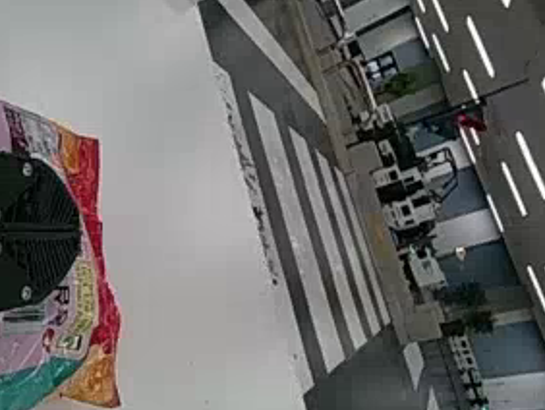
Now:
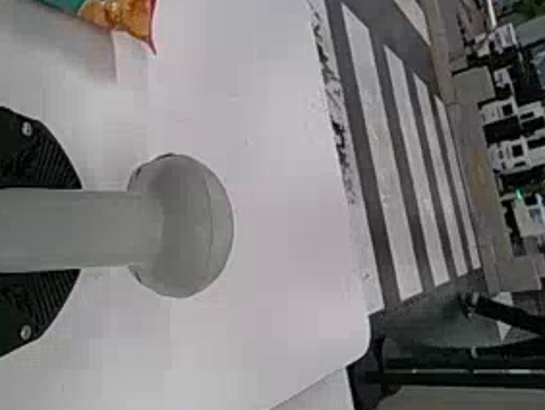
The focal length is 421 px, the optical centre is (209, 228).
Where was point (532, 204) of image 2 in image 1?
[423, 256]
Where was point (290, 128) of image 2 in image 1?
[247, 340]
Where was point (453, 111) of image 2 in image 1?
[350, 179]
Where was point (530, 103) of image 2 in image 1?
[409, 168]
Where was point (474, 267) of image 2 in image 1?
[385, 323]
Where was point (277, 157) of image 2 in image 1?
[239, 388]
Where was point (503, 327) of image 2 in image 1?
[416, 380]
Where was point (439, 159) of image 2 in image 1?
[344, 225]
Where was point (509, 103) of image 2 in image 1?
[393, 169]
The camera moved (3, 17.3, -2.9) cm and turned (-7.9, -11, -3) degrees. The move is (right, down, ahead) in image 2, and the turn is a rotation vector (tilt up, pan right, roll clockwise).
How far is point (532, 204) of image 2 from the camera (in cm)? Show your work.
In image 1: (423, 256)
Lens distortion: small
Without the rotation = (423, 256) rotated by (7.9, 11, 3) degrees = (536, 212)
Disparity in y = 212 − 204 = 8 px, too small to triangulate
Depth ≈ 760.9 cm
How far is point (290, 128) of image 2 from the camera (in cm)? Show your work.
In image 1: (247, 340)
Lens distortion: small
Without the rotation = (247, 340) rotated by (7.9, 11, 3) degrees = (324, 286)
Disparity in y = 286 − 128 = 158 px
Pixels from centre = 286 − 228 = 58 px
Depth = (focal length × move down − pixels from centre × move ahead) / disparity = (421 × 17.3 − 58 × (-2.9)) / 158 = (7283.3 − (-168.2)) / 158 = 7451.5 / 158 = 47.2 cm
